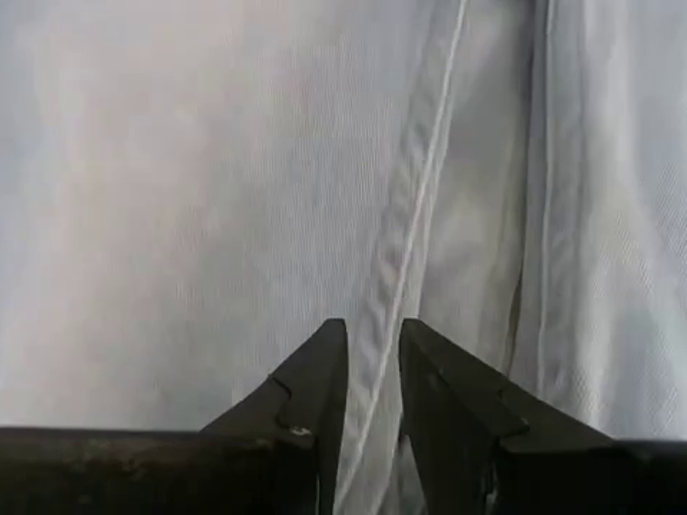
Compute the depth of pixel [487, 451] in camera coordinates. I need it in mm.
Roughly 59 mm.
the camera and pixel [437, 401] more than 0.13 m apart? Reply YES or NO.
NO
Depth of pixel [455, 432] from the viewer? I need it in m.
I'd estimate 0.069 m.
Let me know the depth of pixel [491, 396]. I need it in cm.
The depth is 6.9 cm.
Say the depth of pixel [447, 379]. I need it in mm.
74 mm.
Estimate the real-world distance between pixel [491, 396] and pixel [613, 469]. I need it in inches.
Close to 1.3 in.
